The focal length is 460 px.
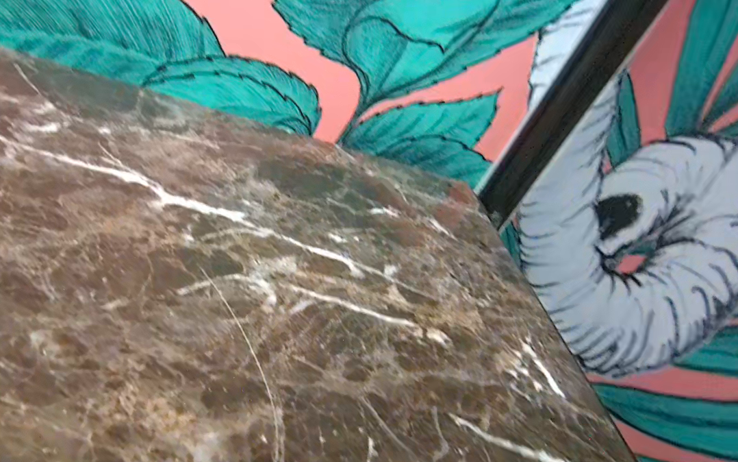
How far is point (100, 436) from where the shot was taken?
0.148 meters

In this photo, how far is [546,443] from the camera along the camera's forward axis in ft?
0.845

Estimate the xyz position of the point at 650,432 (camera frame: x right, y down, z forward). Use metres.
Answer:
(0.189, 0.133, 0.357)

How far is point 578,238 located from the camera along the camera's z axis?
18.25 inches

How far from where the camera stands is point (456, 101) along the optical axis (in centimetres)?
49.4

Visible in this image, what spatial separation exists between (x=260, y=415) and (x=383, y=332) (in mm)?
98

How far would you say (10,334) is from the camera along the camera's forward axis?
0.160 metres

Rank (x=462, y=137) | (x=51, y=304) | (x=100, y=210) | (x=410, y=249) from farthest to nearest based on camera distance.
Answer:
(x=462, y=137) > (x=410, y=249) > (x=100, y=210) > (x=51, y=304)

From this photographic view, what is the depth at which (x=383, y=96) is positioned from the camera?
475mm

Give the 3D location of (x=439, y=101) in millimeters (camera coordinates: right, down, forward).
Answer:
(59, -111, 490)

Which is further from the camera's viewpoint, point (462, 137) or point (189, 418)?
point (462, 137)

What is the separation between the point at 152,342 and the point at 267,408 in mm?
60

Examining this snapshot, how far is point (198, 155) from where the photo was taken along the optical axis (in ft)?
1.067

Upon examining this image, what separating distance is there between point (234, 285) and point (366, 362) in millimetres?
81

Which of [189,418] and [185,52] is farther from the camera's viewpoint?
[185,52]

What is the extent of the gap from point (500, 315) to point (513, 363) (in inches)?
1.63

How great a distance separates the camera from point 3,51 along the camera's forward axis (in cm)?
32.2

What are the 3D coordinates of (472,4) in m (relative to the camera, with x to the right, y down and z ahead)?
(0.078, -0.173, 0.451)

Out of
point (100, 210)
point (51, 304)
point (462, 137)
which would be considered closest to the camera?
point (51, 304)

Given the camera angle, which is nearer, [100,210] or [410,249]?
[100,210]

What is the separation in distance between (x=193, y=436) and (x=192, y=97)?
1.108 feet

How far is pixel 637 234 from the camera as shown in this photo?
41.5 cm

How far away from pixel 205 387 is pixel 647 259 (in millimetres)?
345
